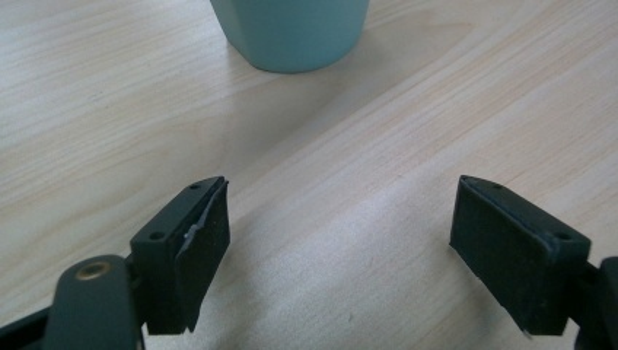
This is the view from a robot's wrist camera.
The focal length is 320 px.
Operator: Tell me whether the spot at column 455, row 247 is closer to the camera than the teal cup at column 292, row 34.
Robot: Yep.
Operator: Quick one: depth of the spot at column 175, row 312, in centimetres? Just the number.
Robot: 6.6
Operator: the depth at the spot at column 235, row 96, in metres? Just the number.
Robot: 0.143
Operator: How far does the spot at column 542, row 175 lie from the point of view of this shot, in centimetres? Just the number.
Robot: 11.9
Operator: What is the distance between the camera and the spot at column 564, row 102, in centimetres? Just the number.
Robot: 13.6
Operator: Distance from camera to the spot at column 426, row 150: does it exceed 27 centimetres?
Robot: Nope.
